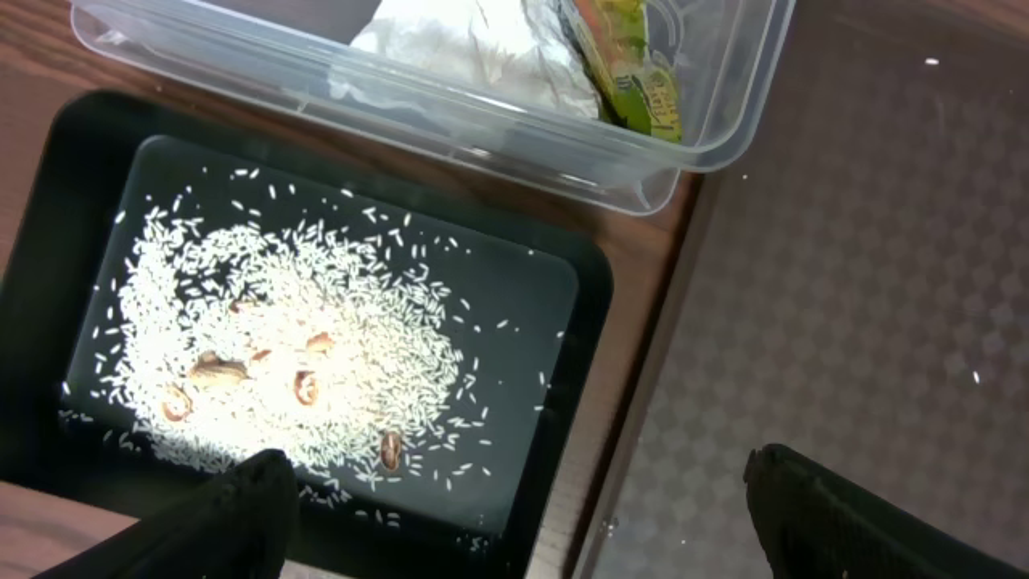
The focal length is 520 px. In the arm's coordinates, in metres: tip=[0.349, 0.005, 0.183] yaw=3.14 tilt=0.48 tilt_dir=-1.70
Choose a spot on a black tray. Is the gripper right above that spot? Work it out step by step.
Black tray: pixel (126, 147)
Spot straight below the gripper: (494, 359)
Offset right in the picture ≈ -0.195 m
Offset up in the picture ≈ 0.112 m
Picture right, in the arm's axes = (cos(yaw), sin(yaw)) = (cos(3.14), sin(3.14)) = (-1.000, 0.002)
Picture up, in the arm's axes = (-sin(yaw), cos(yaw)) = (-0.002, -1.000)
Move = offset right × picture right + offset up × picture up = -0.195 × (-1.000, 0.002) + 0.112 × (-0.002, -1.000) = (0.195, -0.112) m
New position = tip + move = (0.349, 0.005) + (0.195, -0.112) = (0.544, -0.107) m
Distance to move = √(0.195² + (-0.112)²) = 0.225 m
Lined up (within 0.02 m)? 0.225 ≥ 0.02, so no
